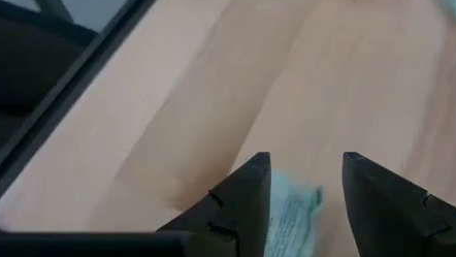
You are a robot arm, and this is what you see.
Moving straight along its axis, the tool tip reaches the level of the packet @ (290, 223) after 7 mm.
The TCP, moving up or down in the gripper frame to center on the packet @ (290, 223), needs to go 30 mm down.
